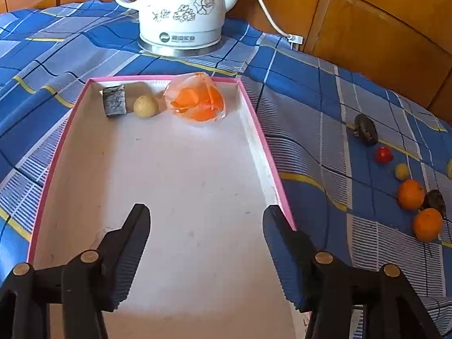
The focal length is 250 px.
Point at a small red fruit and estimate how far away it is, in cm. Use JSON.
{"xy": [383, 155], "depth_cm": 26.7}
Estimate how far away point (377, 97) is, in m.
0.40
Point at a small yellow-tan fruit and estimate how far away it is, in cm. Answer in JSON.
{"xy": [401, 172], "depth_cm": 25.3}
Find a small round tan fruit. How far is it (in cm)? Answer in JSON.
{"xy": [145, 106], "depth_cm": 25.5}
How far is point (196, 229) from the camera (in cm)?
18.5
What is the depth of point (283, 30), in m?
0.49
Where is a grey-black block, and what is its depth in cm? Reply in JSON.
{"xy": [115, 101], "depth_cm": 24.3}
